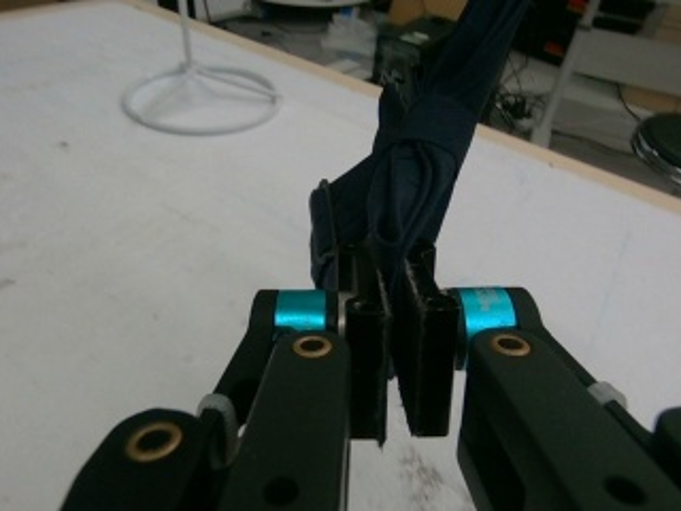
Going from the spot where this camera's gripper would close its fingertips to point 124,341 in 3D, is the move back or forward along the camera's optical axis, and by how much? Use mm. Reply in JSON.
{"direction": "forward", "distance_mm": 106}

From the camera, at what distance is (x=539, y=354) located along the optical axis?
6.8cm

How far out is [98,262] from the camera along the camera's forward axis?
0.254 meters

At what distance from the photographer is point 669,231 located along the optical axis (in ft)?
1.079

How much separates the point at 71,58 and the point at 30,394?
398 millimetres

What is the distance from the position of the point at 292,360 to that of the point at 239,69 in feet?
1.493

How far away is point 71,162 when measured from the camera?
324 millimetres

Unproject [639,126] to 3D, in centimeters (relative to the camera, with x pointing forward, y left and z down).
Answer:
(104.7, -67.5, -29.1)

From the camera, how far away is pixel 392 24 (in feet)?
9.299

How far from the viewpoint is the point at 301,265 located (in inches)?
10.56

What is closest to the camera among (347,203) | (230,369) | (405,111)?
(230,369)

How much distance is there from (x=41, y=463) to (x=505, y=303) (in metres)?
0.185

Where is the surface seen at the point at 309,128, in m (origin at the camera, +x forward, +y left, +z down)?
(0.392, 0.026, -0.107)

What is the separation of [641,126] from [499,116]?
0.993 meters

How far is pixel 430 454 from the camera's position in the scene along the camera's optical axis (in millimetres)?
193

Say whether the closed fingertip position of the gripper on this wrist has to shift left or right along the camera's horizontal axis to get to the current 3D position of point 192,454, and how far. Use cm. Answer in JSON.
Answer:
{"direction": "left", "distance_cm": 2.4}

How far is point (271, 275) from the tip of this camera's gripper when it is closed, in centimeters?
15.5

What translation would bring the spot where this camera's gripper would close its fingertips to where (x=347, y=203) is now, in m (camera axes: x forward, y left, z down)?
(0.014, 0.005, -0.021)

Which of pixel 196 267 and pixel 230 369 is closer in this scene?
pixel 230 369

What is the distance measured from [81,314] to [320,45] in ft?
8.630

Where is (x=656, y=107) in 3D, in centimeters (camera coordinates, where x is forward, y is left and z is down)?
(225.5, -153.5, -72.0)

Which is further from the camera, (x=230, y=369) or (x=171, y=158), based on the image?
(x=171, y=158)

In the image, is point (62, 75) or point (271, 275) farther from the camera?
point (62, 75)

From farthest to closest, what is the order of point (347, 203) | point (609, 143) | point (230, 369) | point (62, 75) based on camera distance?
point (609, 143) > point (62, 75) > point (347, 203) > point (230, 369)

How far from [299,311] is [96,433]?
0.487 feet

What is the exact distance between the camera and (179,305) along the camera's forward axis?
0.237m

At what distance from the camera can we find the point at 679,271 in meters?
0.297
